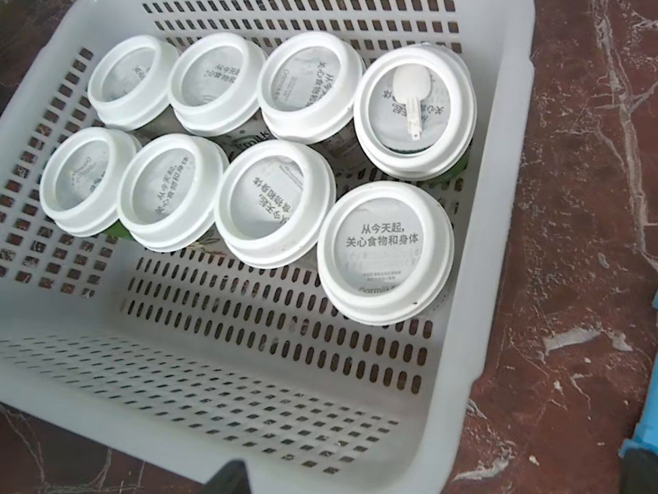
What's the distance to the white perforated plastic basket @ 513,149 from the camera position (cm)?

19.3 centimeters

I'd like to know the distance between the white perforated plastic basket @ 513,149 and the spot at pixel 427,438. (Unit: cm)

12.0 centimeters

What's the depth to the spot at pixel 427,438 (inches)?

6.9 inches

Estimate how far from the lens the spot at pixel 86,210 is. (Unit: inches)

13.3 inches

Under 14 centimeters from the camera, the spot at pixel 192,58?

No

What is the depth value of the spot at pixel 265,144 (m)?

0.284 meters

